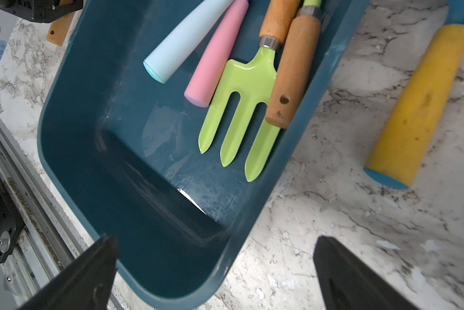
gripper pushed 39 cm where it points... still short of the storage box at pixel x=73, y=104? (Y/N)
N

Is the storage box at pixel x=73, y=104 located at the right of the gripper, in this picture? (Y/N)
N

